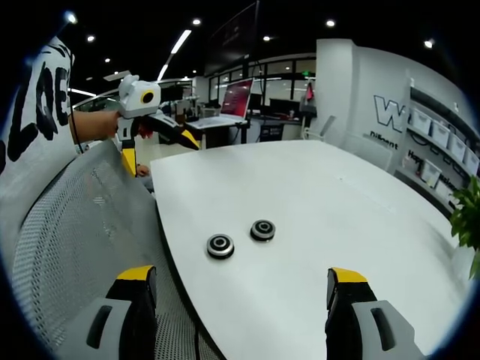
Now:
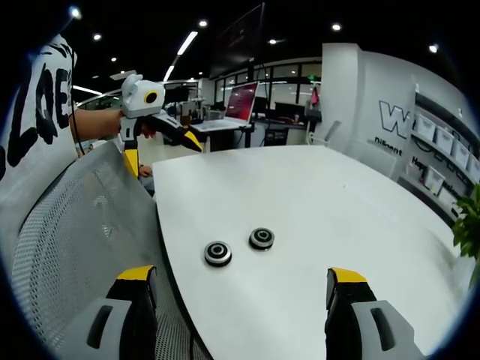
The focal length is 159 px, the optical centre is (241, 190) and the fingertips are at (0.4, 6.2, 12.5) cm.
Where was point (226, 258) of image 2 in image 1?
[228, 251]
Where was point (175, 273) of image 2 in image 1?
[178, 266]
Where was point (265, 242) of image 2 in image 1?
[266, 234]
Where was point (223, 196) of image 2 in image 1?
[222, 191]
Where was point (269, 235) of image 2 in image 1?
[270, 226]
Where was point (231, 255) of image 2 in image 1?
[233, 247]
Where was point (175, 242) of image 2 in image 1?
[176, 237]
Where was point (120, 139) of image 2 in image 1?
[117, 139]
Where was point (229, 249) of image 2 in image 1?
[231, 241]
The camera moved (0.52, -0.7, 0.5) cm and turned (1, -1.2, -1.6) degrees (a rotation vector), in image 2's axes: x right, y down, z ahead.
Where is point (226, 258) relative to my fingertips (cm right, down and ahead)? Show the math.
Same point in image 1: (228, 251)
Lens distortion: small
Corrected for the turn = (228, 251) rotated by (-1, 1.2, 1.6) degrees = (230, 254)
Shift in x = 230 - 226 = 4 px, too small to triangulate
Depth by eye ≈ 21.9 cm
Right of the camera ≈ -2.3 cm
Down from the camera ≈ 10.1 cm
Offset = (right, down, depth) - fingertips = (-2.3, 10.1, 21.9) - (0.4, 6.2, 12.5) = (-2.7, 3.9, 9.4) cm
Between the fingers? no
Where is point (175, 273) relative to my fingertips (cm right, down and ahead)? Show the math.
Same point in image 1: (178, 266)
Lens distortion: too large to triangulate
Depth by eye ≈ 20.1 cm
Right of the camera ≈ -10.0 cm
Down from the camera ≈ 12.5 cm
Offset = (right, down, depth) - fingertips = (-10.0, 12.5, 20.1) - (0.4, 6.2, 12.5) = (-10.4, 6.3, 7.6) cm
Between the fingers? no
